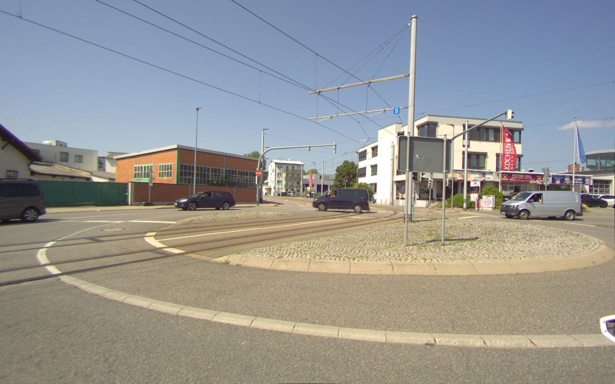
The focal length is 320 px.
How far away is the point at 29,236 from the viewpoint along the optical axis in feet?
30.9

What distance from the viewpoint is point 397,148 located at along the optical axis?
7839 millimetres

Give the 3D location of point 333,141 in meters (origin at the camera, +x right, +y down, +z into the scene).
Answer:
(2.61, -5.54, 34.26)

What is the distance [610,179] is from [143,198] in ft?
200

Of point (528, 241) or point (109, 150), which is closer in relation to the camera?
point (528, 241)

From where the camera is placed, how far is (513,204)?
22.1m

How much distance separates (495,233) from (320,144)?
25.7 metres

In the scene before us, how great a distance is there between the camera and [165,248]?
25.7 ft

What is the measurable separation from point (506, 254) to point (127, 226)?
12.3 metres

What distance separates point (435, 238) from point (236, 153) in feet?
108

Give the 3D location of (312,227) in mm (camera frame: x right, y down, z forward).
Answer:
(91, 1347, 13315)

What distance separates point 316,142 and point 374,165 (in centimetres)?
2840

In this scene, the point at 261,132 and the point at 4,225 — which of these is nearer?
the point at 4,225

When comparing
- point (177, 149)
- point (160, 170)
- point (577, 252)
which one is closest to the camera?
point (577, 252)

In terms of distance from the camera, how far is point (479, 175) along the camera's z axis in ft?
128

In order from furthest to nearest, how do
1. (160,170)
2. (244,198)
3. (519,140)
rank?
1. (519,140)
2. (160,170)
3. (244,198)

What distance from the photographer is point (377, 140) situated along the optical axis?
52.2m

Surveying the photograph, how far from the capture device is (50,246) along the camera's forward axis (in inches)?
308

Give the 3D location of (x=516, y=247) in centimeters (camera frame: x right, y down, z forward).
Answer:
(479, 119, 730)

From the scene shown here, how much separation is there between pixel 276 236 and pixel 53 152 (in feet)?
274

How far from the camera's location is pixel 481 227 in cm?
1165

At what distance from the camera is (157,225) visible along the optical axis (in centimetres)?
1227

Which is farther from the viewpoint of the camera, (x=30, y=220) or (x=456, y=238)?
(x=30, y=220)
